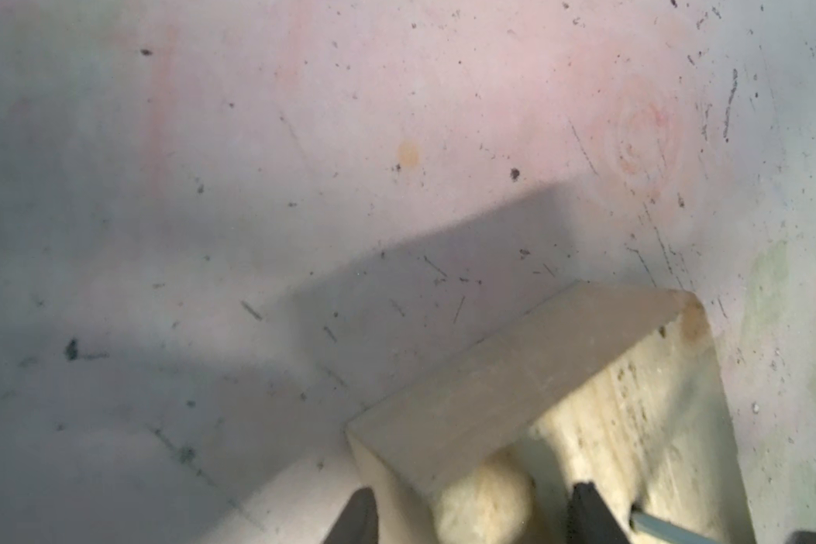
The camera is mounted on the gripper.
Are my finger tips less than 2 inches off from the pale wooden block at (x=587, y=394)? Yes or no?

Yes.

